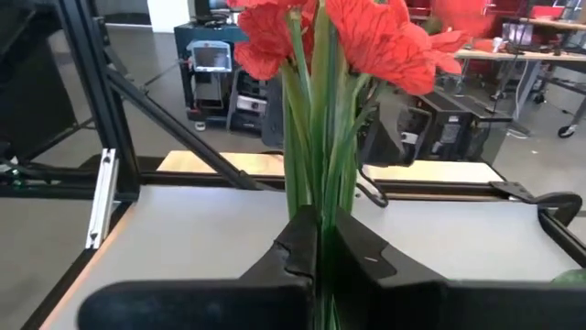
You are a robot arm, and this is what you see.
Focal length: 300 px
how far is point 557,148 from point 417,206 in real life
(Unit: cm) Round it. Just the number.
299
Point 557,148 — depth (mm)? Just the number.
2605
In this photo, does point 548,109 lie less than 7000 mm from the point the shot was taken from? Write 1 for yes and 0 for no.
1
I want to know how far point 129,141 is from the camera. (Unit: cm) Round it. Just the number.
47
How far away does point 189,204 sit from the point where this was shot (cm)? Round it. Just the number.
49
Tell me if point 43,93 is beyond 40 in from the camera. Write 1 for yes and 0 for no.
1
